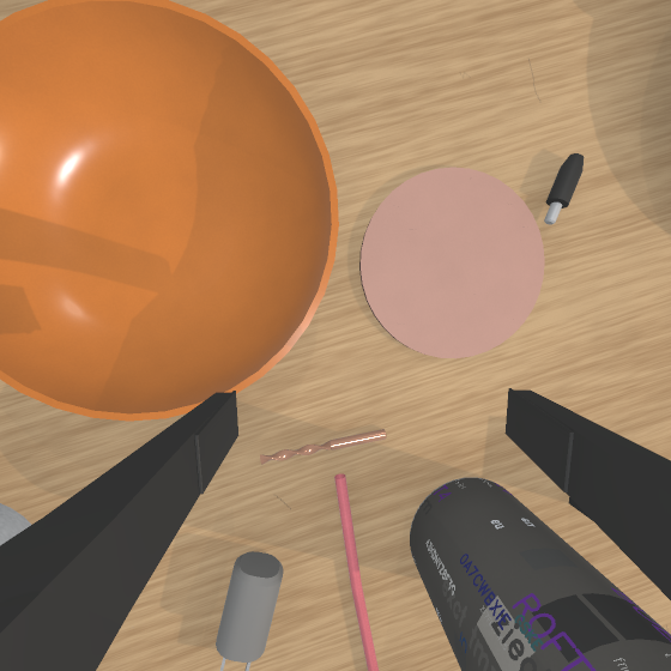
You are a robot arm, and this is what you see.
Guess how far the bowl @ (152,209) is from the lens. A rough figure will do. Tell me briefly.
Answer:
The bowl @ (152,209) sits about 7 inches away.
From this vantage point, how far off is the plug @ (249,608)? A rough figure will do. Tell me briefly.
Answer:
About 7 inches from the camera.
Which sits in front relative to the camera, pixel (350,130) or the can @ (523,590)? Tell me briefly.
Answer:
I'd say the can @ (523,590).
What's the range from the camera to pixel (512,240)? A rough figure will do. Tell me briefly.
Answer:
8 inches.
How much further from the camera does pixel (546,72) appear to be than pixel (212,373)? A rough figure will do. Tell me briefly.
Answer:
Approximately 1 inch.
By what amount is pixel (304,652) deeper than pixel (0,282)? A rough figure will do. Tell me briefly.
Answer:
2 inches more distance.
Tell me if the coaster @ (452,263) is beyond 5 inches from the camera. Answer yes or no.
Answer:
Yes
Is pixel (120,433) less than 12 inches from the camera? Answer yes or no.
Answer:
Yes
